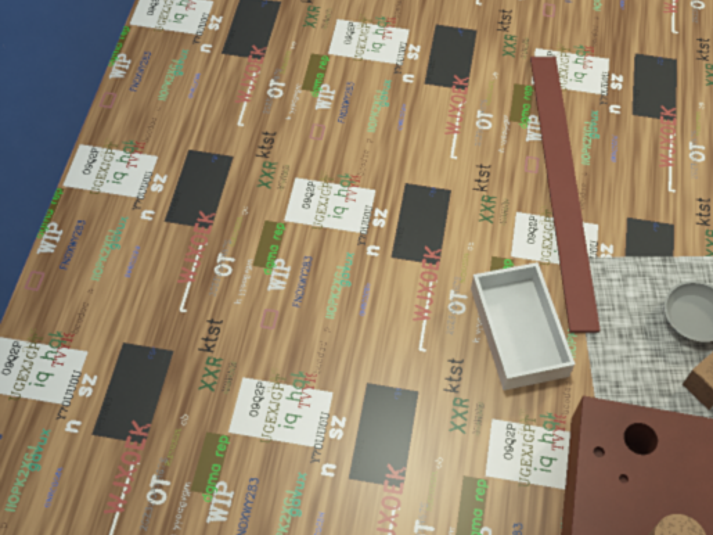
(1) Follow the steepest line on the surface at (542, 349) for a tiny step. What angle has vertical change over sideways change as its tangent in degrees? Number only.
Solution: 0
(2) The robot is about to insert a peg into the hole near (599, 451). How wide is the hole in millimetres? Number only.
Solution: 8
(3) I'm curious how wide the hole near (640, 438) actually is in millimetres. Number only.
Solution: 25
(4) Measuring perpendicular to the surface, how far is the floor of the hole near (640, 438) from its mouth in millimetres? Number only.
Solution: 43
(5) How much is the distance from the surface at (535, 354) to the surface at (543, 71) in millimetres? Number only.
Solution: 301
